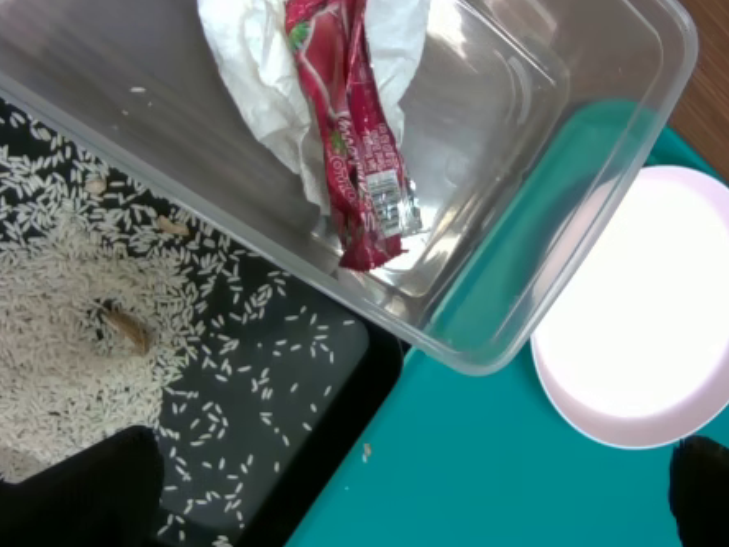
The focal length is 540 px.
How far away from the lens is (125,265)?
0.937 ft

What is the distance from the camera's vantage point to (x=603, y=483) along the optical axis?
0.36 m

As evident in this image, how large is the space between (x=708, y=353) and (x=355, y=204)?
0.942 ft

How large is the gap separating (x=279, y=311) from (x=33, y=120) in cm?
14.9

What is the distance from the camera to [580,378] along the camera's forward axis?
1.120 ft

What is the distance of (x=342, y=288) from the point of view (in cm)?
21.9

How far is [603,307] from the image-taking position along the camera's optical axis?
340 millimetres

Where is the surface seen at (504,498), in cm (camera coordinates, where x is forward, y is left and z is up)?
(34.7, -9.4, -15.0)

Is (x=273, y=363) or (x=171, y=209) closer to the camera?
(x=171, y=209)

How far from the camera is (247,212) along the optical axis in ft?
0.94

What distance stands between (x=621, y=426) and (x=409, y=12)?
0.953 ft

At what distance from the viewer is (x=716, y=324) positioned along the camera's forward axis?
13.87 inches

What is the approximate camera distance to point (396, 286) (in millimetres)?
311

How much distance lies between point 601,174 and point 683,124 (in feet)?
0.56

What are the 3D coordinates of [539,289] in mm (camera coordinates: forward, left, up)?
(223, -75, -7)

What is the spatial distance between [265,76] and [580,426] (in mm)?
275

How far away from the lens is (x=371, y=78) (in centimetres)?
25.6

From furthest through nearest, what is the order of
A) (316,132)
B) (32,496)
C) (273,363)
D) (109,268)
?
1. (273,363)
2. (109,268)
3. (316,132)
4. (32,496)

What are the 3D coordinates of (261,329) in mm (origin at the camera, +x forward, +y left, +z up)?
(303, 56, -31)

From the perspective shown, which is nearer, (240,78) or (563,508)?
(240,78)

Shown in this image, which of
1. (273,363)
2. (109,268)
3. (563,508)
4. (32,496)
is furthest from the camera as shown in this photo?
(563,508)

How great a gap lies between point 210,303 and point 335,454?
115mm
